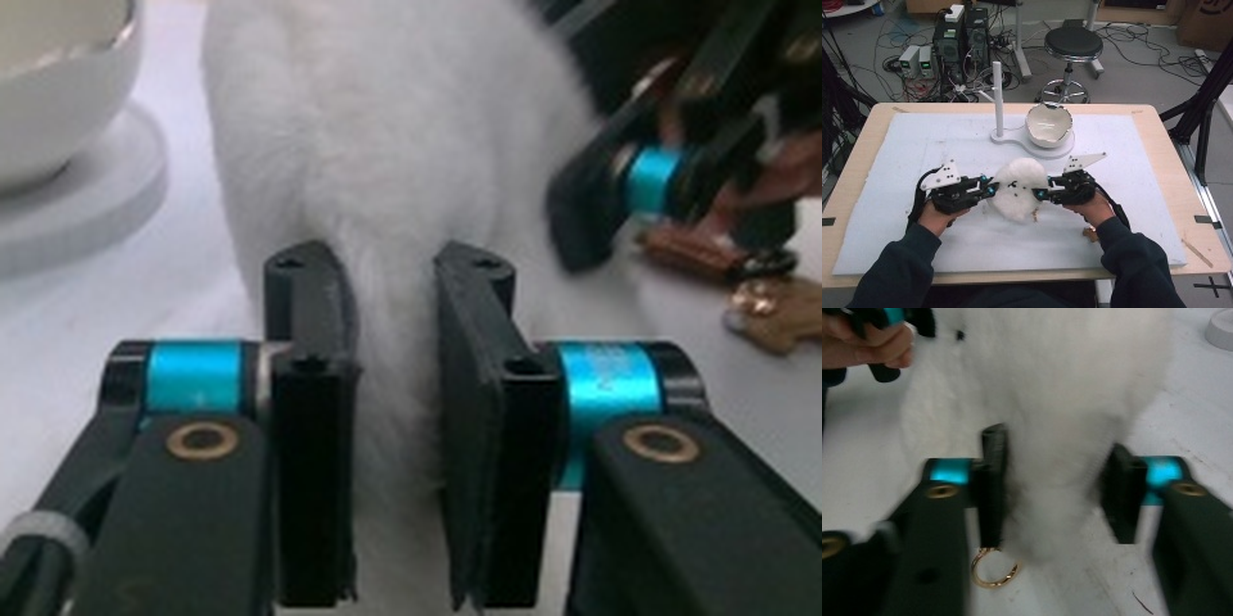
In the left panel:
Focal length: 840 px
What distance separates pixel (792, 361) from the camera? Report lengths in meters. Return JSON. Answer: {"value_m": 0.322}
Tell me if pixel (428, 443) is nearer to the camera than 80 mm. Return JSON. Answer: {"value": false}
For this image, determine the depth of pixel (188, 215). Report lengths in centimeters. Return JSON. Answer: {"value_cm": 34.2}
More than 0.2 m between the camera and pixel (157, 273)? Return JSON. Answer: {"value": true}
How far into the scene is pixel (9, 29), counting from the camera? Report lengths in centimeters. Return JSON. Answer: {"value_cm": 31.8}
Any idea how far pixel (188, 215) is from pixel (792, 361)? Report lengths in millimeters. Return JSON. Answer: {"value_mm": 238}
